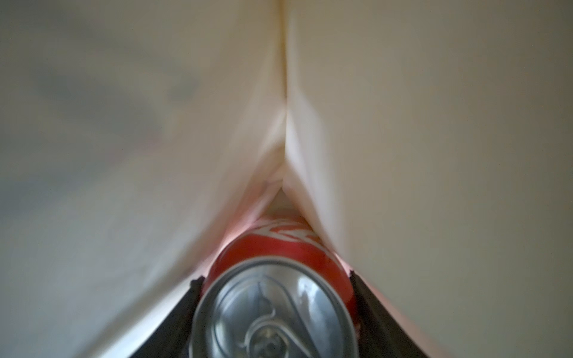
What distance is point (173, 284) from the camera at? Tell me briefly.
About 14.5 cm from the camera.

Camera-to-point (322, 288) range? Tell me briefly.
Estimated at 6.6 cm.

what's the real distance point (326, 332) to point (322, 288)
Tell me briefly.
Close to 1.3 cm.

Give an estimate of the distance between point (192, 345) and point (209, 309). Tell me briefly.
Around 1.0 cm.

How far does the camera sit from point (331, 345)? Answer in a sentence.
It's about 6.4 cm away.

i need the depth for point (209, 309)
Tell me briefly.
Estimated at 6.9 cm.

